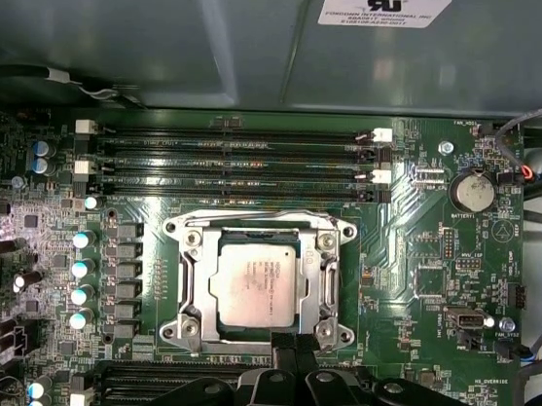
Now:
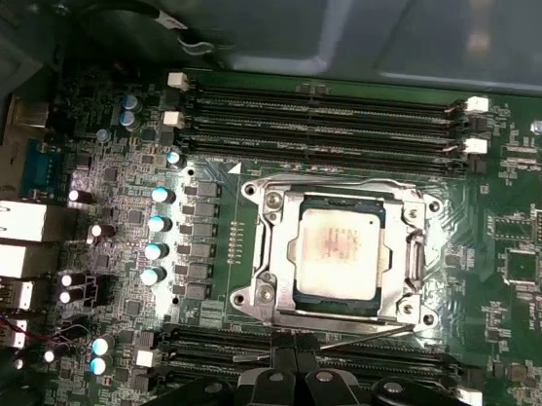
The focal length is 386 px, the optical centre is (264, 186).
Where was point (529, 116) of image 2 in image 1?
[437, 137]
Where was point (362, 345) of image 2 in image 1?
hidden
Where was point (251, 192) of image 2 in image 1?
[172, 229]
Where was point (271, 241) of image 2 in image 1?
[193, 277]
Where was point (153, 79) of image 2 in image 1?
[64, 121]
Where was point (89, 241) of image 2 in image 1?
[15, 290]
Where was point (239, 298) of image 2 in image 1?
[169, 331]
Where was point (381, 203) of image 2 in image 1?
[297, 233]
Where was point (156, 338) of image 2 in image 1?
[86, 381]
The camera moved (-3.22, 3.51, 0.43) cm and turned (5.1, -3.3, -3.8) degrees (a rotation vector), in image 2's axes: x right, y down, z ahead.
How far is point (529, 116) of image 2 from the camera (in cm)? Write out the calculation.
Match in image 1: (437, 137)
Lens distortion: small
Corrected for the turn = (437, 137) rotated by (-5.1, 3.3, 3.8) degrees = (465, 183)
Disparity in y = 183 - 116 = 67 px
Pixels from centre = 183 - 186 = -3 px
Depth = (focal length * move down - pixels from centre * move ahead) / disparity = (386 * 3.51 - (-3) * 0.43) / 67 = (1354.86 - (-1.29)) / 67 = 1356.15 / 67 = 20.2 cm
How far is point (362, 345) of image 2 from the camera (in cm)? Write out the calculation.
Match in image 1: hidden, so can't triangulate
Depth ~ 18.7 cm
